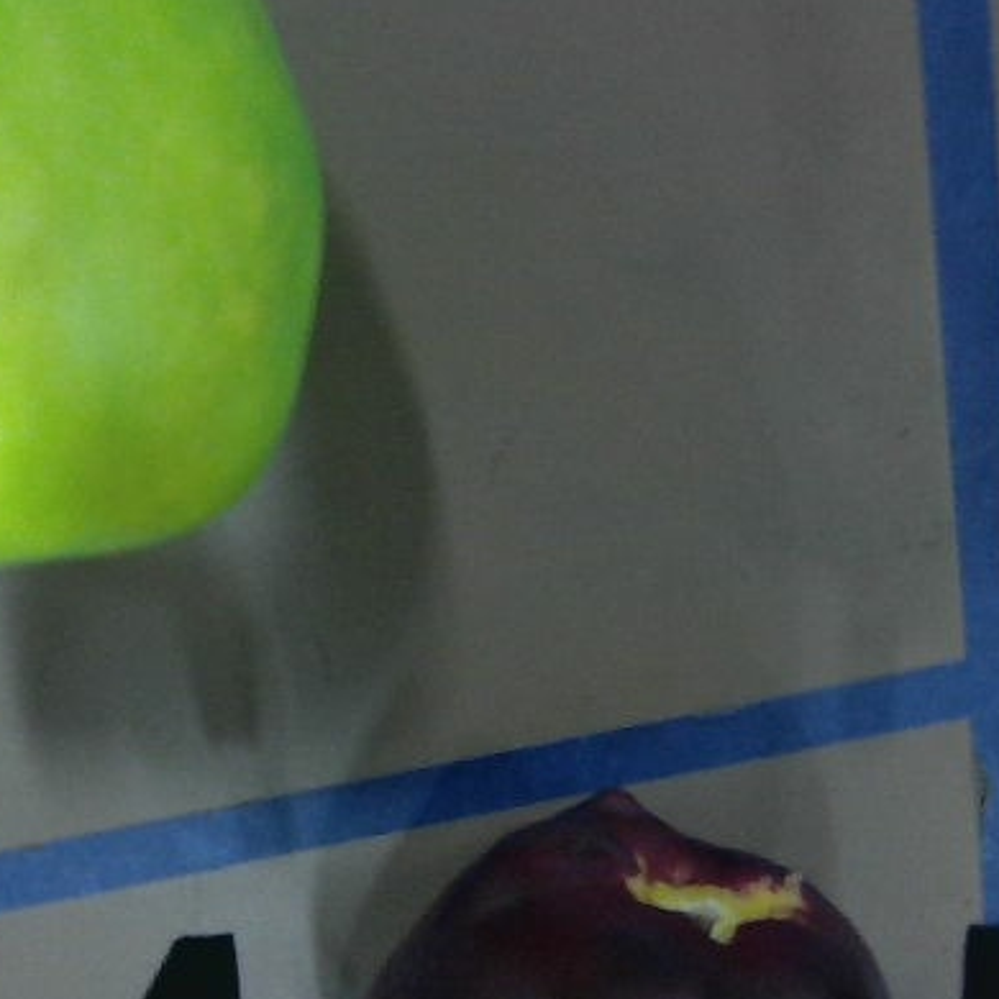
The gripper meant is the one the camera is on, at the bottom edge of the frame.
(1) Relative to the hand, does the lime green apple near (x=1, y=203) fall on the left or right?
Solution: left
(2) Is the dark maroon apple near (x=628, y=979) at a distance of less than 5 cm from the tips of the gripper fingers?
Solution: yep
